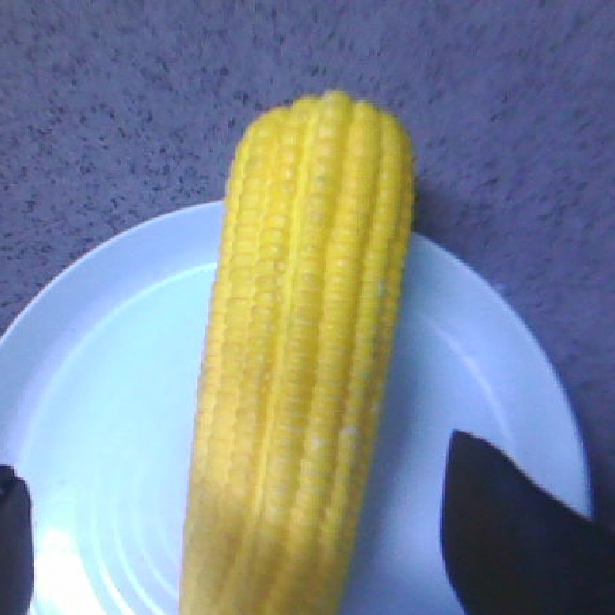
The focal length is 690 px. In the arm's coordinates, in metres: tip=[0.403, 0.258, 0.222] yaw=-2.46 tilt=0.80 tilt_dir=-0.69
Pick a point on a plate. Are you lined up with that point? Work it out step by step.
Plate: at (80, 401)
Spot straight below the gripper: (292, 546)
Gap right in the picture ≈ -0.074 m
Gap up in the picture ≈ 0.052 m
Picture right, in the arm's axes = (cos(yaw), sin(yaw)) = (cos(-2.46), sin(-2.46)) = (-0.777, -0.630)
Picture up, in the arm's axes = (-sin(yaw), cos(yaw)) = (0.630, -0.777)
Move = gap right · picture right + gap up · picture up = -0.074 · (-0.777, -0.630) + 0.052 · (0.630, -0.777) = (0.090, 0.006) m
New position = tip + move = (0.403, 0.258) + (0.090, 0.006) = (0.493, 0.264) m
Distance to move = √(0.090² + 0.006²) = 0.090 m
Lined up (within 0.02 m)? 0.090 ≥ 0.02, so no
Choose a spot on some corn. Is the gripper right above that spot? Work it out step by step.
Corn: at (321, 176)
Spot straight below the gripper: (292, 546)
Gap right in the picture ≈ 0.016 m
Gap up in the picture ≈ 0.081 m
Picture right, in the arm's axes = (cos(yaw), sin(yaw)) = (cos(-2.46), sin(-2.46)) = (-0.777, -0.630)
Picture up, in the arm's axes = (-sin(yaw), cos(yaw)) = (0.630, -0.777)
Move = gap right · picture right + gap up · picture up = 0.016 · (-0.777, -0.630) + 0.081 · (0.630, -0.777) = (0.039, -0.073) m
New position = tip + move = (0.403, 0.258) + (0.039, -0.073) = (0.442, 0.185) m
Distance to move = √(0.039² + (-0.073)²) = 0.083 m
Lined up (within 0.02 m)? 0.083 ≥ 0.02, so no
